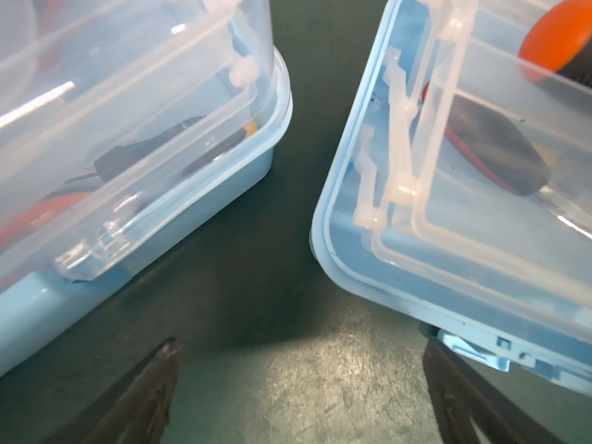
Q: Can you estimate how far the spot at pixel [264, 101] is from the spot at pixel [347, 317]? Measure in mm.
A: 133 mm
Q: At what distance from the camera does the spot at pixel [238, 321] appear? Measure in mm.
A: 162 mm
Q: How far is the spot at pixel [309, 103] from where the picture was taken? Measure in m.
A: 0.188 m
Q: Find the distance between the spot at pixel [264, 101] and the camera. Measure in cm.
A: 10.6 cm
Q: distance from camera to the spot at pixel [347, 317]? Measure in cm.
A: 16.7 cm
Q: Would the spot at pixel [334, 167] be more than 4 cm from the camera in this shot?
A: Yes
